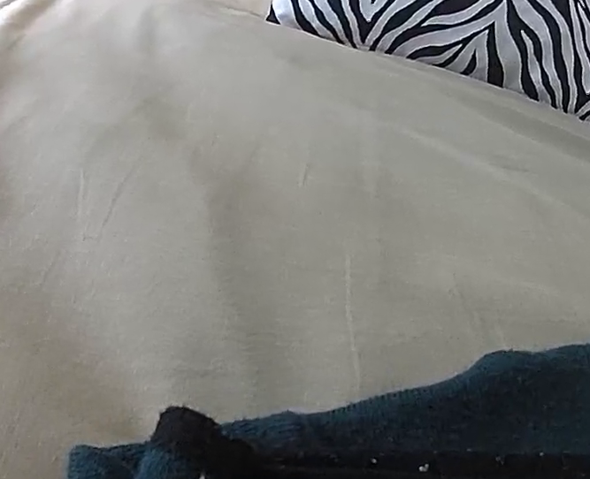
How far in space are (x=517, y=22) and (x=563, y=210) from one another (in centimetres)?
32.2

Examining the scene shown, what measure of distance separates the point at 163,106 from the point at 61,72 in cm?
9.9

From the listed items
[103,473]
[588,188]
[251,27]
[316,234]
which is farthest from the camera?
[251,27]

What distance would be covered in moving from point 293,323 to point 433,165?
0.492ft

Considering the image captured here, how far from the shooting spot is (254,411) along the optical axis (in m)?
0.128

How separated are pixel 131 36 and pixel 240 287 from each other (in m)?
0.317

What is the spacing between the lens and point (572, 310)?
0.189m

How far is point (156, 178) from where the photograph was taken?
8.56 inches

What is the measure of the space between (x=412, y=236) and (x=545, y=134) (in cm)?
24.1

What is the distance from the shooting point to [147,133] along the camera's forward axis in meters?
0.253

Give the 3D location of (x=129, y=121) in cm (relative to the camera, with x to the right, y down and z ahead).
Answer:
(-8.4, -6.3, 26.3)

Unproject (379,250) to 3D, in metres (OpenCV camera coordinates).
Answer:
(0.031, 0.004, 0.198)

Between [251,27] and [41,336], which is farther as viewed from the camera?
[251,27]

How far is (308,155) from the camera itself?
0.255 meters

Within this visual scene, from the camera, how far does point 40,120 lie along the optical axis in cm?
25.7

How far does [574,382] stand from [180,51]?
0.340 m

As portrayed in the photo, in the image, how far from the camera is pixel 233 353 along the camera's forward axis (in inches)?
5.71

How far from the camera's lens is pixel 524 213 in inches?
9.87

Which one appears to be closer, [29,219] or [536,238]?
[29,219]

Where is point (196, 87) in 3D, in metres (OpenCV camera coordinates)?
(-0.060, -0.094, 0.315)

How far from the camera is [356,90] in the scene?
354 millimetres

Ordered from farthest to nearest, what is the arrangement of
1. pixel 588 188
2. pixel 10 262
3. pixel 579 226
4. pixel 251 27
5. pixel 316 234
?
pixel 251 27 > pixel 588 188 > pixel 579 226 > pixel 316 234 > pixel 10 262

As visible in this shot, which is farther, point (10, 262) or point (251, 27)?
point (251, 27)
